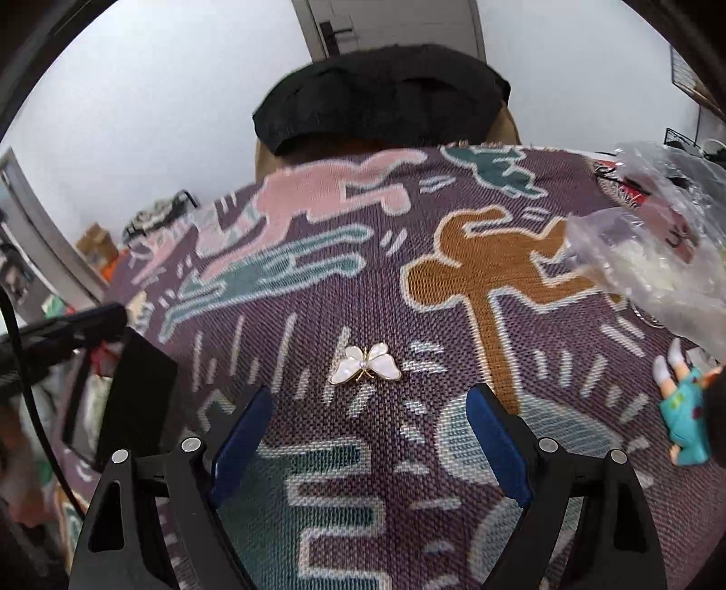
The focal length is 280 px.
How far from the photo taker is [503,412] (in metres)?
0.091

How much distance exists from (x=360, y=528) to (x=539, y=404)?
4.56 inches

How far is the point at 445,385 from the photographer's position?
0.487ft

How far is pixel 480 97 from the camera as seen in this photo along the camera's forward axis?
1.106 ft

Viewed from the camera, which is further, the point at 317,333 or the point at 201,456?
the point at 317,333

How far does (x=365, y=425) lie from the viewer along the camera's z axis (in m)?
0.145

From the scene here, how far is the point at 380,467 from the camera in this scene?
0.425ft

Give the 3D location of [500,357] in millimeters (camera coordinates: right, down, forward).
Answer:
(77, 27, 149)

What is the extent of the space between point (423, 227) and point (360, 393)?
5.88 inches

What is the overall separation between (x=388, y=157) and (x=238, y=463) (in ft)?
1.051

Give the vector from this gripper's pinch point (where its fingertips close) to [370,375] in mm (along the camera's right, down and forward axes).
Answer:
(0, 1, 33)

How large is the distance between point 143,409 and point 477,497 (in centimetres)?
23.0

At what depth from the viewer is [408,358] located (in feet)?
0.536

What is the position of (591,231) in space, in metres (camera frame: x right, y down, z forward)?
(0.168, -0.061, 0.153)

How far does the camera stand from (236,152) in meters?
1.300

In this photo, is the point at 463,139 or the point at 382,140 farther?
the point at 382,140

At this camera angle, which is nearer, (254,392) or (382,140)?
(254,392)

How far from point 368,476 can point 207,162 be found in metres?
1.812

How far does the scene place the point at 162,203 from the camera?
1.331 m

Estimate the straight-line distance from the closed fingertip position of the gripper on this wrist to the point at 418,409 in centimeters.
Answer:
3.4

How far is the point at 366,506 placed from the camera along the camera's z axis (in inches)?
4.65

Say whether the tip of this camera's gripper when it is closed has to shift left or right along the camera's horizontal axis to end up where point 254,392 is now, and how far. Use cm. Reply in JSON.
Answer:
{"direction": "left", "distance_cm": 4.6}

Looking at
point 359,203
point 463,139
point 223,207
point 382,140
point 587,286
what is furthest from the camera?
point 382,140

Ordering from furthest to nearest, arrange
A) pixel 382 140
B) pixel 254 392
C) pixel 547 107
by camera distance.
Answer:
pixel 547 107, pixel 382 140, pixel 254 392

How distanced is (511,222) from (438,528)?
233mm

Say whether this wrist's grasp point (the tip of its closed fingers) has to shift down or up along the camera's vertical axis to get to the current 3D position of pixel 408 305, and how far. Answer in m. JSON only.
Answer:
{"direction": "up", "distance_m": 0.041}

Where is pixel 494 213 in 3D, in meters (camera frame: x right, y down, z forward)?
(0.115, -0.090, 0.223)
